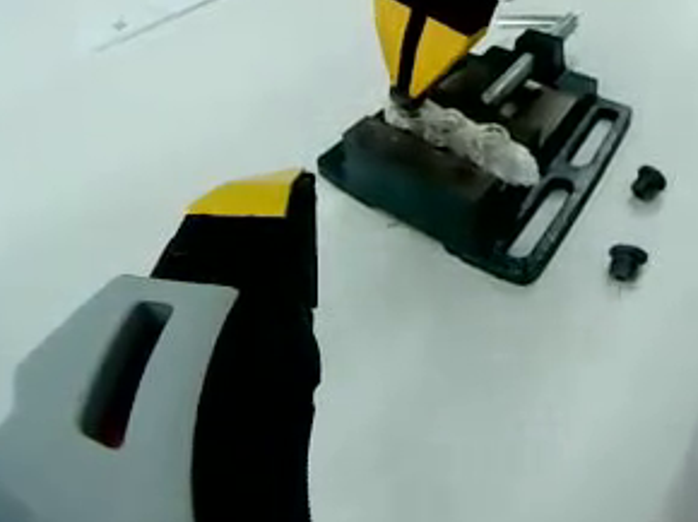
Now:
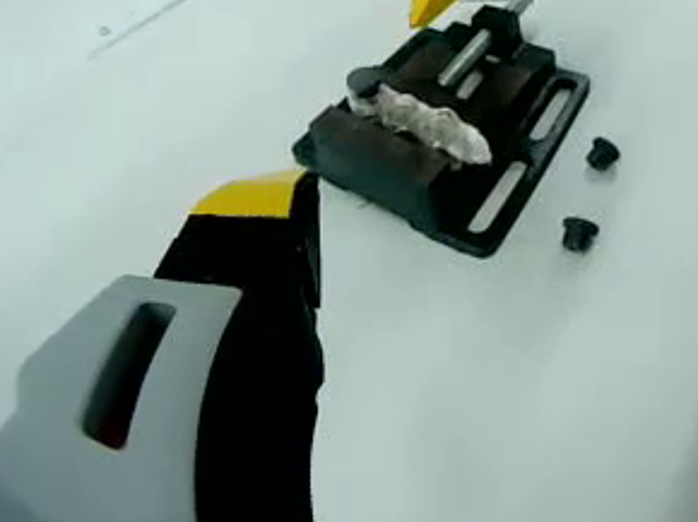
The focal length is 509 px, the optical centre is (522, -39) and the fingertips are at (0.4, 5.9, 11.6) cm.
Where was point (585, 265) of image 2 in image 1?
[632, 293]
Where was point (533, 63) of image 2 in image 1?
[576, 90]
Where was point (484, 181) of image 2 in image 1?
[526, 206]
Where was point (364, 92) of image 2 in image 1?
[407, 104]
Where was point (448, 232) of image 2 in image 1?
[487, 256]
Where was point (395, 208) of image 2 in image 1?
[430, 229]
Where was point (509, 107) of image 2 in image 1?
[552, 132]
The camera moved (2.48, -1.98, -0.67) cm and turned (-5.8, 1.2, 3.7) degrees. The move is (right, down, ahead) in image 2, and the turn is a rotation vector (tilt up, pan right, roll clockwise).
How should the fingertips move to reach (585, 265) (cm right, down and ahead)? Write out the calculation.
Same point in image 1: (632, 293)
Lens distortion: too large to triangulate
Depth by eye ≈ 21.9 cm
Right of the camera ≈ 3.1 cm
Down from the camera ≈ 15.1 cm
From the fingertips = (right, down, depth) - fingertips = (3.1, 15.1, 21.9) - (0.4, 5.9, 11.6) = (2.7, 9.2, 10.3) cm
Would closing now pinch that exact spot? no
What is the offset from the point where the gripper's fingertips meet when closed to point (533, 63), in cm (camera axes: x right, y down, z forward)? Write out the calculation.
Same point in image 1: (576, 90)
Lens distortion: small
Without the rotation = (576, 90) rotated by (5.8, -1.2, -3.7) degrees = (571, 33)
Shift in x = 571 - 533 = 38 px
Pixels from centre = 571 - 522 = 49 px
Depth = (focal length × move right - pixels from centre × move ahead) / shift = (509 × 2.48 - 49 × (-0.67)) / 38 = (1262.32 - (-32.83)) / 38 = 1295.15 / 38 = 34.1 cm
Right of the camera = (x - centre x) × depth / focal length = (533 - 522) × 34.1 / 509 = 0.7 cm
Down from the camera = (y - centre y) × depth / focal length = (63 - (-39)) × 34.1 / 509 = 6.8 cm
From the fingertips = (right, down, depth) - fingertips = (0.7, 6.8, 34.1) - (0.4, 5.9, 11.6) = (0.3, 0.9, 22.5) cm
Would closing now pinch that exact spot? no
